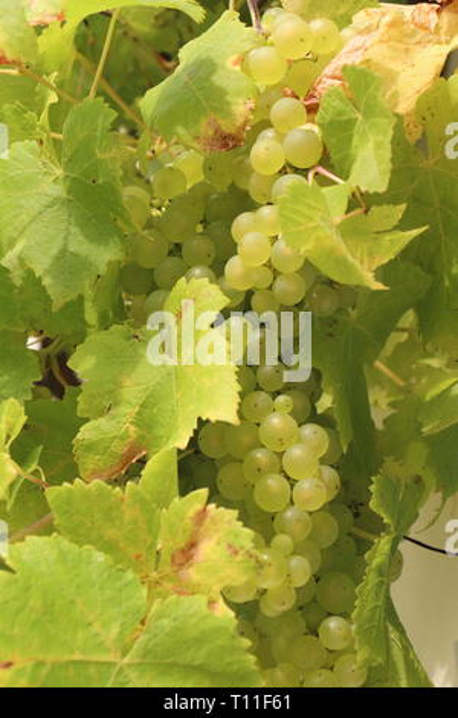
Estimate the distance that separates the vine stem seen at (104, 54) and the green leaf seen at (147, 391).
about 15.7 cm
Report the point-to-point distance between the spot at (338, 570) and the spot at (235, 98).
about 19.9 cm
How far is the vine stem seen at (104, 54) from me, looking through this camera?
about 65.8 cm
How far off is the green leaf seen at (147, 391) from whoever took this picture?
about 60.1 cm
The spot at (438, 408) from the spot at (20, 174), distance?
about 20.0 cm
